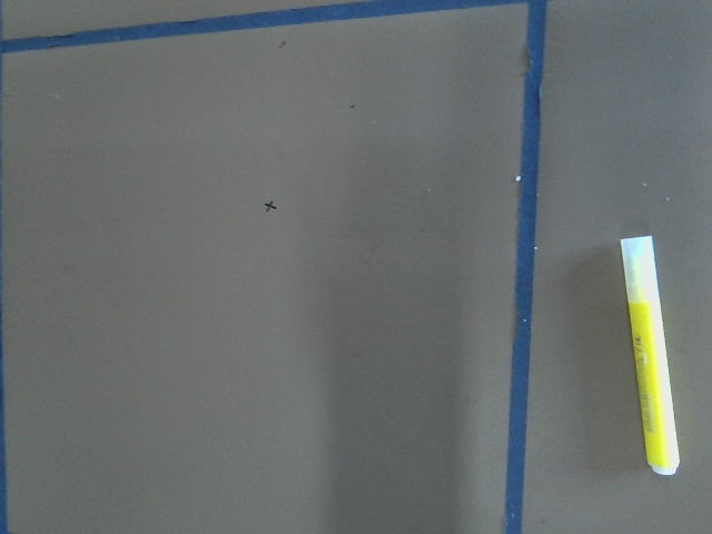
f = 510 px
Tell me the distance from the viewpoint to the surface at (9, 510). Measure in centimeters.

42.0 centimeters

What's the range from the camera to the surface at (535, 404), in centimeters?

31.0 centimeters

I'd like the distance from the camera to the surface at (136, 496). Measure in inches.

15.2 inches

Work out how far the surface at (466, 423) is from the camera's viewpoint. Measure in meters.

0.321 meters

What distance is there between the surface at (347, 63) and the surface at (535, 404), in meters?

0.242 meters

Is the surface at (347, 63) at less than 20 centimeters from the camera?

No

